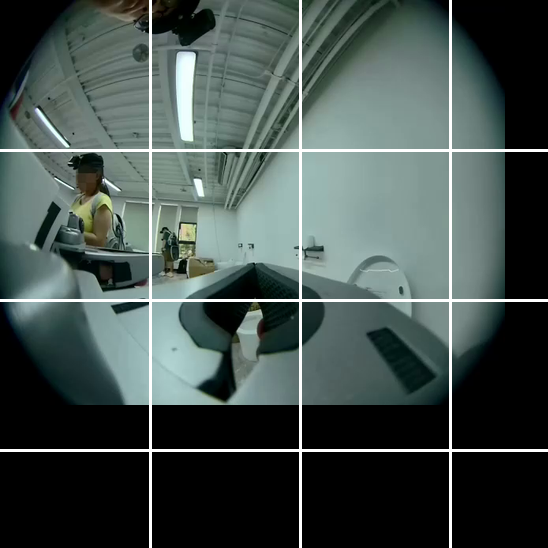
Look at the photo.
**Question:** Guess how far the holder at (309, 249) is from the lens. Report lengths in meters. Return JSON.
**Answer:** {"result_m": 1.04}

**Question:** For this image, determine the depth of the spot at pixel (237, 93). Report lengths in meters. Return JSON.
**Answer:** {"result_m": 1.40}

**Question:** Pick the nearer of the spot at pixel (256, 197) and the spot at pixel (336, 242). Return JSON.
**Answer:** {"result": "spot at pixel (336, 242)"}

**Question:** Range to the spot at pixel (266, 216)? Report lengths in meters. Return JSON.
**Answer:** {"result_m": 2.27}

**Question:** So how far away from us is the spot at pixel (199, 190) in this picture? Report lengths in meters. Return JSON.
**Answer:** {"result_m": 3.63}

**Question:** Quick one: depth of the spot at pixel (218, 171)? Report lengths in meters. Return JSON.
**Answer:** {"result_m": 2.98}

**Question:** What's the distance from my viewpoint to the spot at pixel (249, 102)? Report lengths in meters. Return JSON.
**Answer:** {"result_m": 1.55}

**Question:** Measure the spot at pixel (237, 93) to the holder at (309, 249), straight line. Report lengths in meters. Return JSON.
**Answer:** {"result_m": 2.23}

